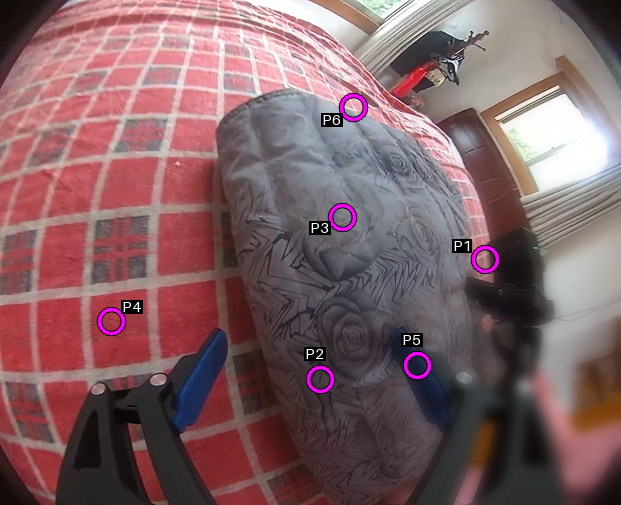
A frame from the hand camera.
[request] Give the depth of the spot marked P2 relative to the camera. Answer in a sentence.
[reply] The estimated depth of the spot marked P2 from the camera is 10.9cm.
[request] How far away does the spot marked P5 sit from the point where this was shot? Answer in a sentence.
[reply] Relative to the camera, the spot marked P5 sits at a depth of 8.5cm.
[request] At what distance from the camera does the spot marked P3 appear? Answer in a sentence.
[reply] The distance between the lens and the spot marked P3 is 12.1cm.
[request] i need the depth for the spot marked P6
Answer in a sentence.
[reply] Looking through the camera, the spot marked P6 is about 34.6cm away.
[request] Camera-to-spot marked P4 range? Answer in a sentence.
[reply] The distance from the camera to the spot marked P4 comes out to 10.3cm.
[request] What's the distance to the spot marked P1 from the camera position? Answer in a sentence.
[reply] In this image, the depth of the spot marked P1 is roughly 47.8cm.
